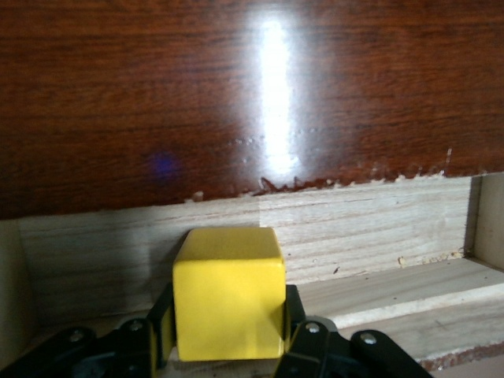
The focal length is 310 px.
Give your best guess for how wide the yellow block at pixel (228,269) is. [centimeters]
4.8 cm
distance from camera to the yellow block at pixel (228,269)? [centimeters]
13.1 cm
